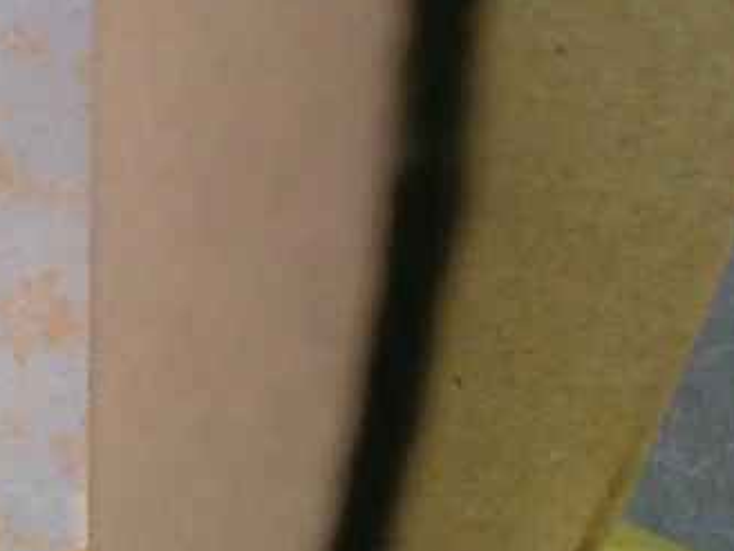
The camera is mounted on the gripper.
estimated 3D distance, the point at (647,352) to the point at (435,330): 0.5 inches
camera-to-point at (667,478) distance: 11.1 inches
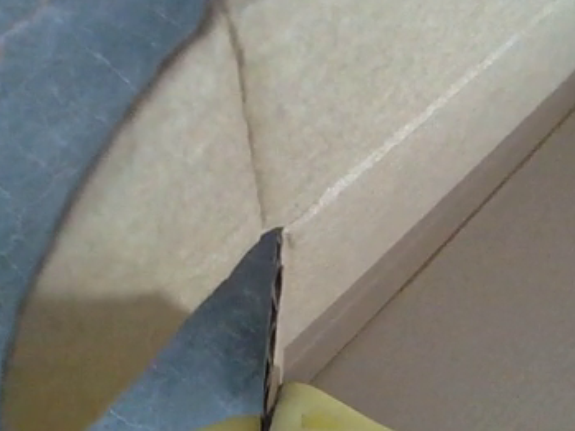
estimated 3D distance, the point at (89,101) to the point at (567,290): 7.8 inches
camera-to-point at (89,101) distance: 8.6 inches
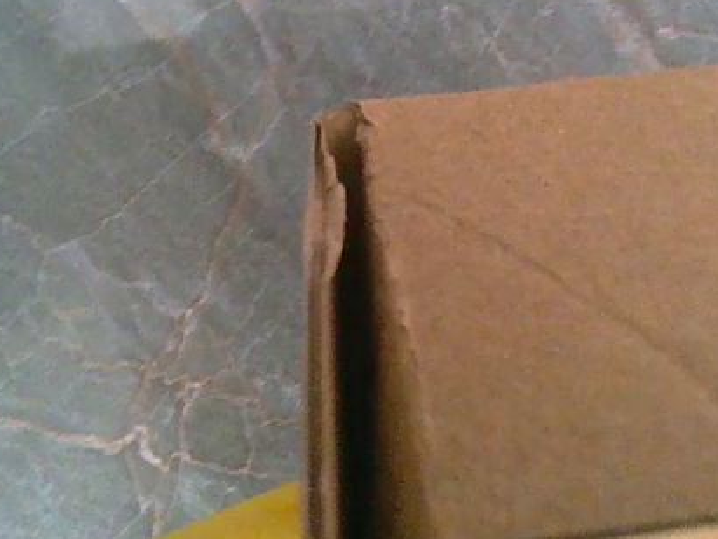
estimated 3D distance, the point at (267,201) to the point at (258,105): 0.8 inches
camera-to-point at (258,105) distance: 5.6 inches
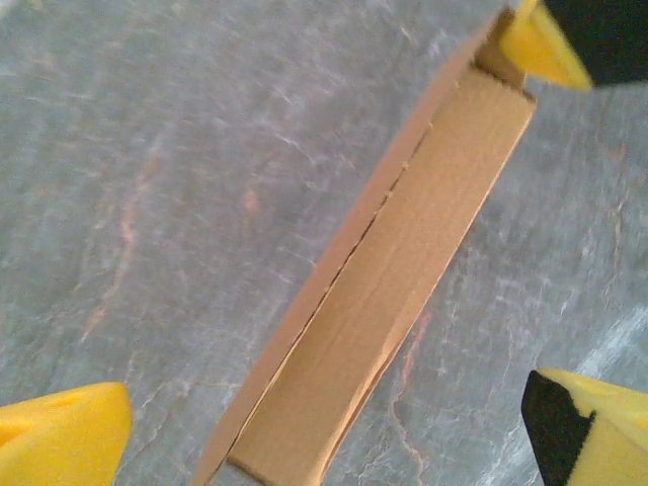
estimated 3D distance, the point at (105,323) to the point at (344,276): 10.3 inches
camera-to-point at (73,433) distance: 3.0 inches
